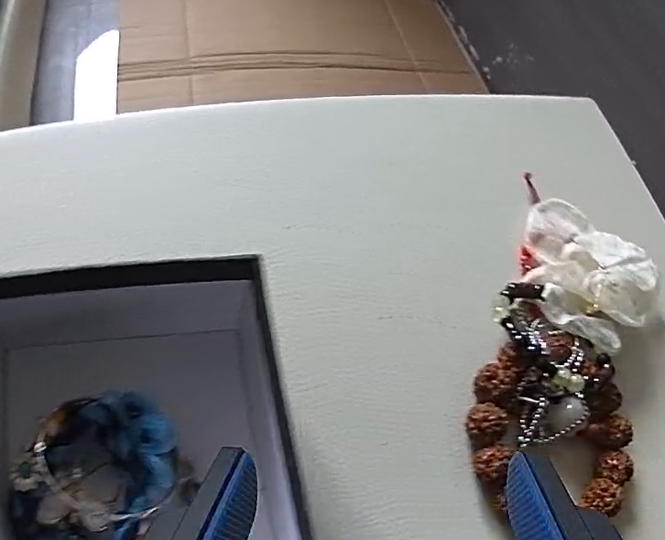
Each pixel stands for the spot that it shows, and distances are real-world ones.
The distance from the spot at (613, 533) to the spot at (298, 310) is 17.3 cm.
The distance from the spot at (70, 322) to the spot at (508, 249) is 20.9 cm.
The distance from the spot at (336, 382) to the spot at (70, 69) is 86.8 cm.
